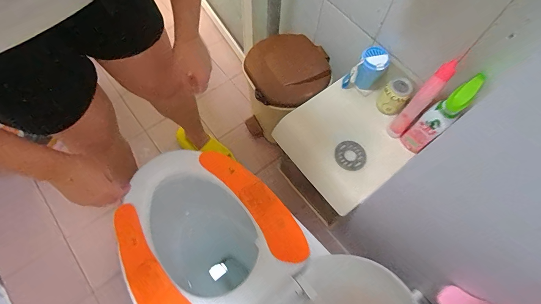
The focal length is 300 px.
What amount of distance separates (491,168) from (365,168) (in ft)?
0.870

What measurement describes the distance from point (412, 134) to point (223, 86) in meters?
0.776

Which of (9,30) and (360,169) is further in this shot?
(360,169)

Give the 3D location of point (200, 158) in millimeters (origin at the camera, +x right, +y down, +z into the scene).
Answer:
(-165, 15, 716)

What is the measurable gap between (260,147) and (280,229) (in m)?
0.554

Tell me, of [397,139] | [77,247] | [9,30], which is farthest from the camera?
[77,247]

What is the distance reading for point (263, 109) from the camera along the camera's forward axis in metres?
1.126

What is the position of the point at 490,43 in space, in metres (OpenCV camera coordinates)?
(0.469, -0.231, 0.646)

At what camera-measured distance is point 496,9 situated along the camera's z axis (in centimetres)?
59.1

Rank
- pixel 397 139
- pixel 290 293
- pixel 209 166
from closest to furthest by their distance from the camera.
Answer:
pixel 290 293 < pixel 209 166 < pixel 397 139

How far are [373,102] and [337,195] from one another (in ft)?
0.978

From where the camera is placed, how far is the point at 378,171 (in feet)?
2.487

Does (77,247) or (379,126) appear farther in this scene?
(77,247)

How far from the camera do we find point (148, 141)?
3.928ft

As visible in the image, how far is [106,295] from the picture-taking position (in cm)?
99.7

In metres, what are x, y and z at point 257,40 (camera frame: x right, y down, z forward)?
(-0.045, -0.388, 1.051)

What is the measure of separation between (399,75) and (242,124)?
613 mm

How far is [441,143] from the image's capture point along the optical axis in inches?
29.12

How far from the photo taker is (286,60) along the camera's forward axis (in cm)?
95.7

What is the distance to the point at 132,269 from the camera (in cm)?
61.3

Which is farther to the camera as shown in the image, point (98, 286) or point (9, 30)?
point (98, 286)

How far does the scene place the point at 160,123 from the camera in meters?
1.201

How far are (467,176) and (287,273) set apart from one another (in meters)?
0.473
